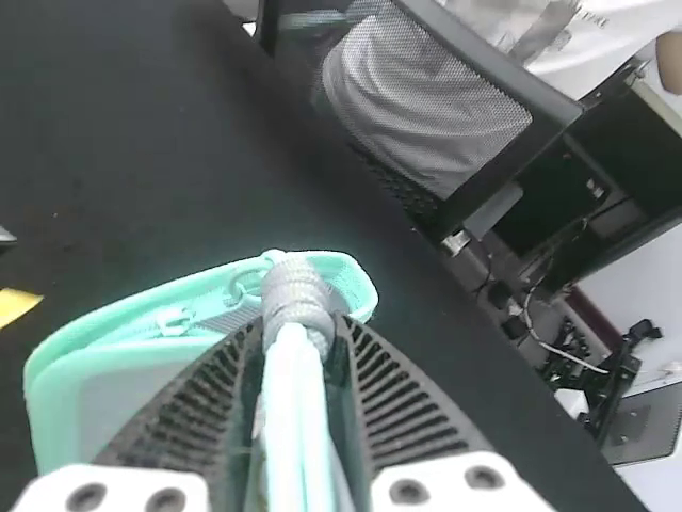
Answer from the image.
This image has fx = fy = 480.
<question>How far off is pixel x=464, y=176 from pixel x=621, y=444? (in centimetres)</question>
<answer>approx 76.4 cm</answer>
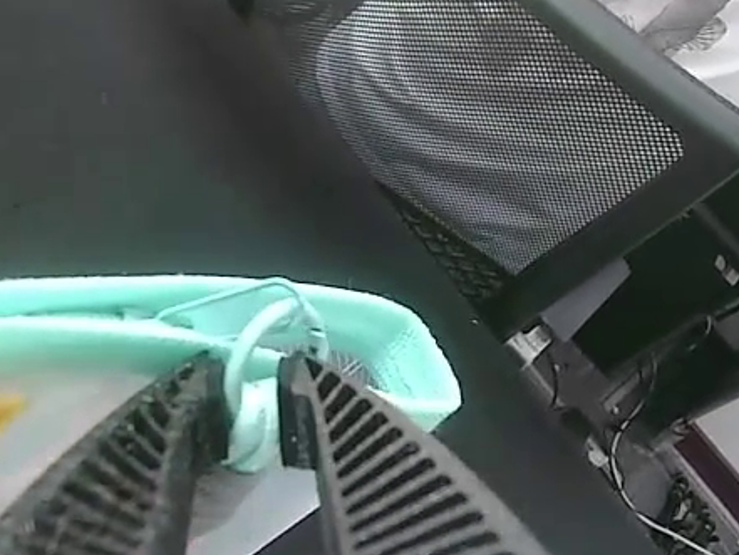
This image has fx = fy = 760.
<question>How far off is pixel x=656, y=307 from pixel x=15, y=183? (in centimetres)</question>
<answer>approx 116.2 cm</answer>
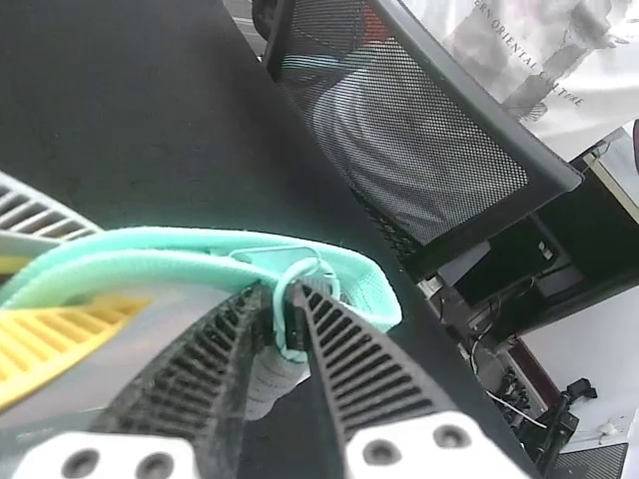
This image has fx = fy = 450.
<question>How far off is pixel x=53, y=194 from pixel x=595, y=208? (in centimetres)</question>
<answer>approx 117.2 cm</answer>
